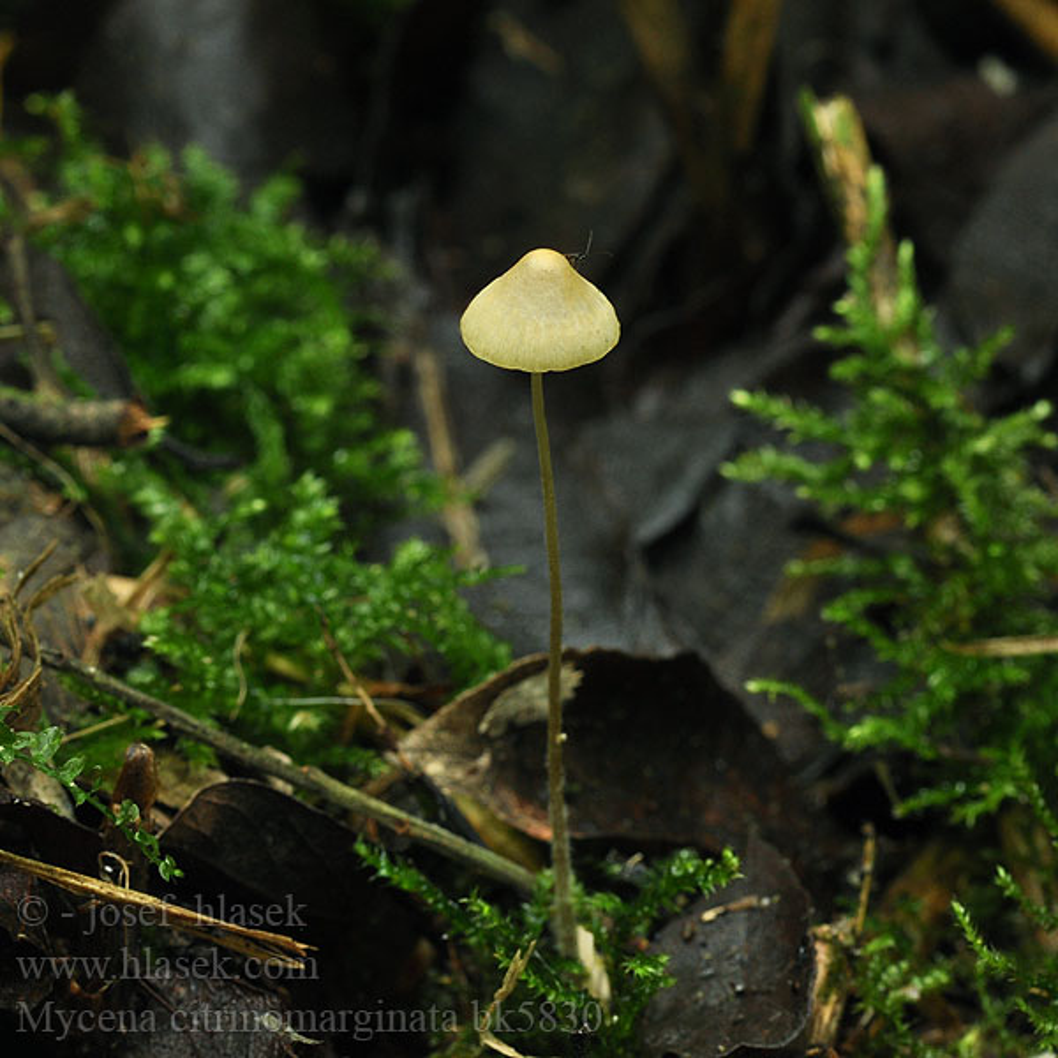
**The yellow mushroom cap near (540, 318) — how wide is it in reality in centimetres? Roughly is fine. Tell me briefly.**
The yellow mushroom cap near (540, 318) is roughly 1 cm across.

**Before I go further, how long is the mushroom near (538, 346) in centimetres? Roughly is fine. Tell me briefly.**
At its longest, the mushroom near (538, 346) measures roughly 5 cm.

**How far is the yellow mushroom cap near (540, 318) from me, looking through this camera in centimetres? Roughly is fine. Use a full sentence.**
The yellow mushroom cap near (540, 318) sits 12 cm from the camera.

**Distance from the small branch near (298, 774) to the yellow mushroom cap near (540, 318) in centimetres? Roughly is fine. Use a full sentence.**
The distance of the yellow mushroom cap near (540, 318) from the small branch near (298, 774) is about 4 cm.

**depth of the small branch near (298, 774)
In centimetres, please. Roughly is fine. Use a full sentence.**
Seen from the camera, the small branch near (298, 774) lies at a depth of 14 cm.

